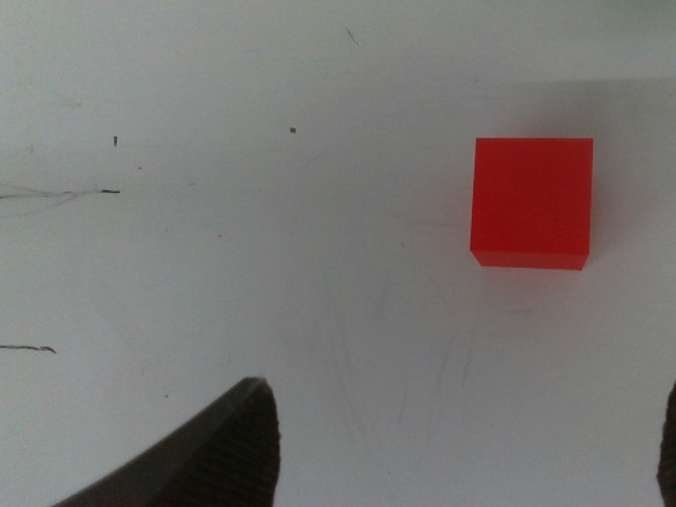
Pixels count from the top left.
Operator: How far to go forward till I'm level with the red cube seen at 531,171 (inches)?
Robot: roughly 6.2 inches
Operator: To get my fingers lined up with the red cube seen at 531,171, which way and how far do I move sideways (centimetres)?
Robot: right 3.3 centimetres
